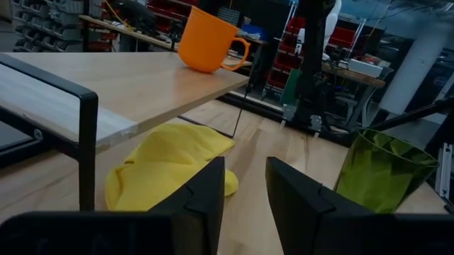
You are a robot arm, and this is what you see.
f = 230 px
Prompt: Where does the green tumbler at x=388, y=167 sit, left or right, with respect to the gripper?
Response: right

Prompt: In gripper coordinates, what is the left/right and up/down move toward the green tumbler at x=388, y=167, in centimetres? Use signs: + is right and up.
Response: (17.3, -7.5)

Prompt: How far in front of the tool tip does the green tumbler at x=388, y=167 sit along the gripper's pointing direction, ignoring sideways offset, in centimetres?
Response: 13.5

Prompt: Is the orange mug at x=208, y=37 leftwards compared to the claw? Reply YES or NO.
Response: YES

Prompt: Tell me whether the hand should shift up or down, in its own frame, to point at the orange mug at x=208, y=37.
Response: up

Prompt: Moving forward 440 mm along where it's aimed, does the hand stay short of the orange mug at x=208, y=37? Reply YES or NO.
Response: NO

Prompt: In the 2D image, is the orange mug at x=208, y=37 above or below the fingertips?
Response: above

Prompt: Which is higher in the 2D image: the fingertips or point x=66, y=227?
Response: the fingertips

